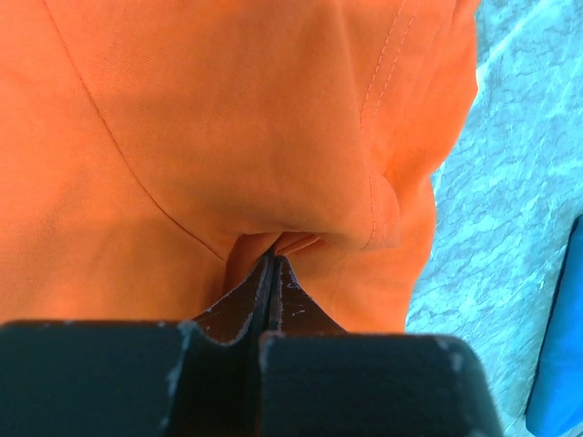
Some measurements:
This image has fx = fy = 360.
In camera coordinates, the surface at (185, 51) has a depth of 4.2 in.
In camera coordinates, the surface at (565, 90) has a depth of 8.3 in.
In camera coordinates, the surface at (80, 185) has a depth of 4.4 in.
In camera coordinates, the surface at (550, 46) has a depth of 7.6 in.
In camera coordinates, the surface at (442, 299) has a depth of 8.7 in.
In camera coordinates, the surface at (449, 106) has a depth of 6.1 in.
